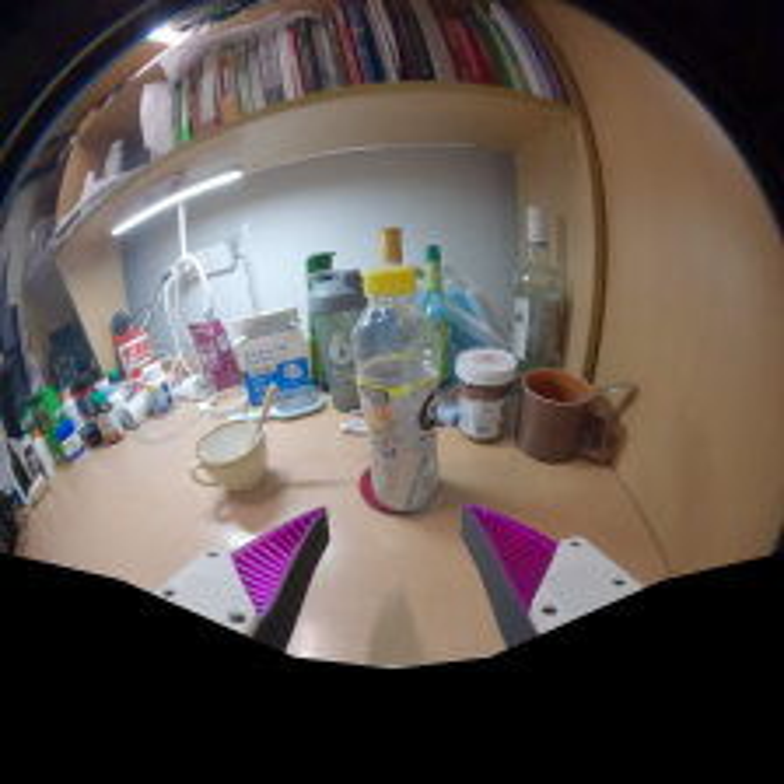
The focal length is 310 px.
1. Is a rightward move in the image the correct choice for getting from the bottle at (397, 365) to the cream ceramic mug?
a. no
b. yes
a.
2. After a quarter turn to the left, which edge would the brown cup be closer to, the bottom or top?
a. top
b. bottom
a.
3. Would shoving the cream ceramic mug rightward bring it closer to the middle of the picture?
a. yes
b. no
a.
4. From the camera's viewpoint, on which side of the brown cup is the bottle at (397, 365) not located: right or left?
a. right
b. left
a.
